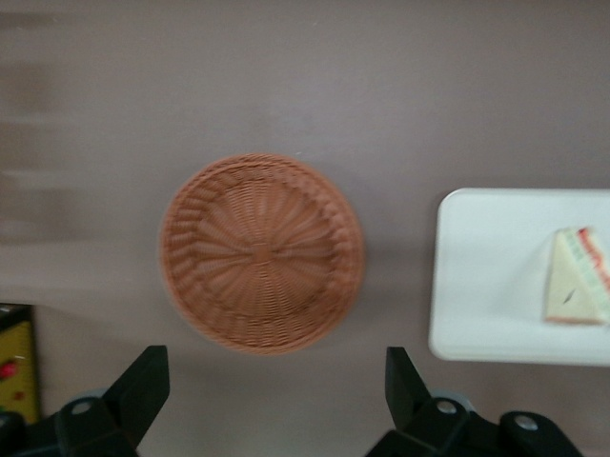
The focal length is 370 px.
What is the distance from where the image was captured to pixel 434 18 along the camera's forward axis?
1.673 feet

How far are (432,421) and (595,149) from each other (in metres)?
0.591

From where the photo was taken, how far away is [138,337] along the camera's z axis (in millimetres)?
613

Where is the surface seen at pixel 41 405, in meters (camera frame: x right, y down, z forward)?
(-0.464, 0.299, 0.641)

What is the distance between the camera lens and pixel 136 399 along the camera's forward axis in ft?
0.396

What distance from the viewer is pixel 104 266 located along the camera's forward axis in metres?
0.598

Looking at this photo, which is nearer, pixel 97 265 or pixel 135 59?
pixel 135 59

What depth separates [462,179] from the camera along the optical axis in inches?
21.25

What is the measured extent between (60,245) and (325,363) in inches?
18.56

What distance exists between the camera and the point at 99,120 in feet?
1.844

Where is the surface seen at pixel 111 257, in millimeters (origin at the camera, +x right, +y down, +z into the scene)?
(-318, 39, 595)

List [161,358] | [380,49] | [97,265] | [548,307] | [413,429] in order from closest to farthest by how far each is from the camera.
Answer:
1. [413,429]
2. [161,358]
3. [380,49]
4. [548,307]
5. [97,265]

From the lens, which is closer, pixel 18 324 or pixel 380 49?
pixel 380 49

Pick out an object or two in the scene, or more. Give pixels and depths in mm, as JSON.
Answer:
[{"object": "round reddish-brown basket", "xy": [259, 251], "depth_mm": 564}, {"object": "cream tray", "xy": [476, 313], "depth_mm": 567}, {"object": "sandwich", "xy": [578, 290], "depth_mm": 551}]

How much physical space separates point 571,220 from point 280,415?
1.790 feet

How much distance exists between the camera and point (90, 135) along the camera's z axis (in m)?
0.567

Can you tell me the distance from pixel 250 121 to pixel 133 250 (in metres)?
0.277

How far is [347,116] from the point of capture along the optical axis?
53.7 cm
